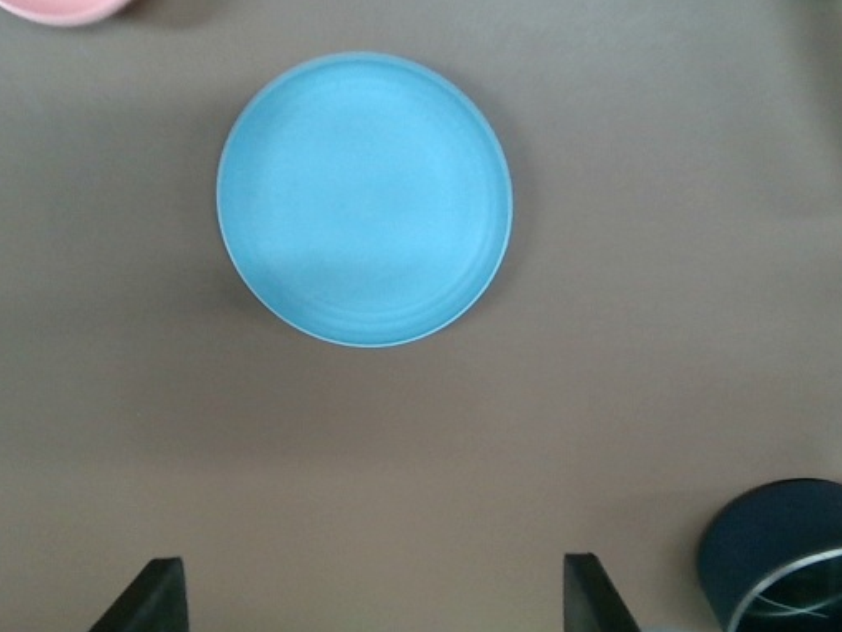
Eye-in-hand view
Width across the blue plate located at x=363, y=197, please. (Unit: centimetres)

20.3

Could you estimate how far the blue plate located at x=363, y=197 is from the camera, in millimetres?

448

